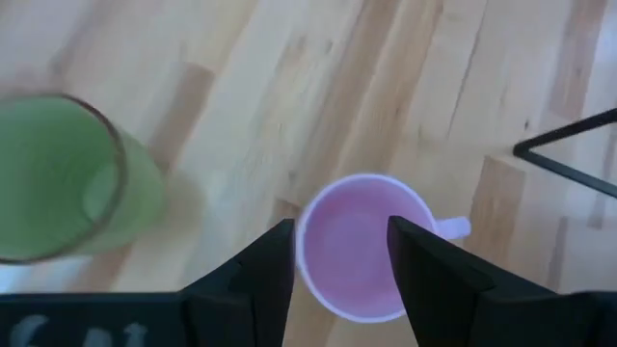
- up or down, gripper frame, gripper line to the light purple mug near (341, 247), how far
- 8.8 centimeters down
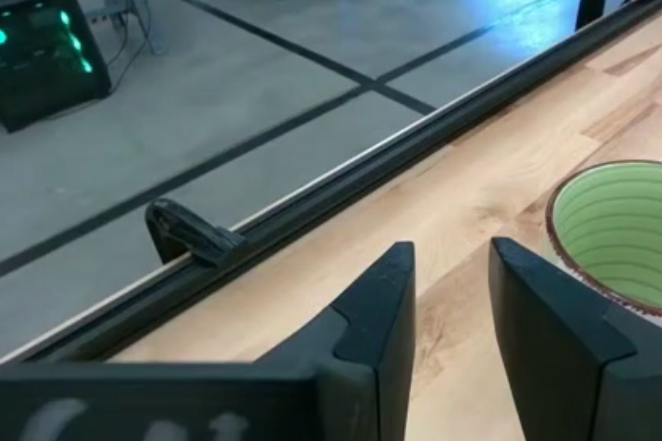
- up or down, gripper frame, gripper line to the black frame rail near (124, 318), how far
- 12.0 centimeters down
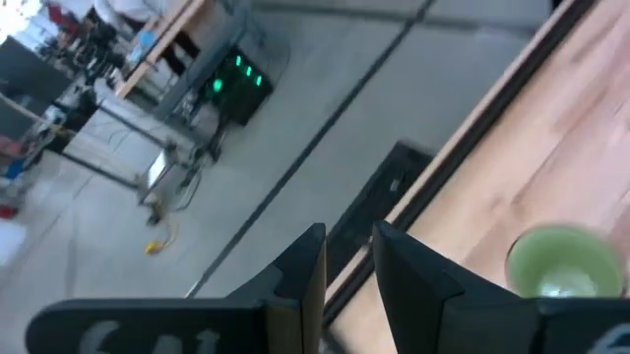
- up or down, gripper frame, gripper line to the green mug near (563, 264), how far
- 13.5 centimeters down
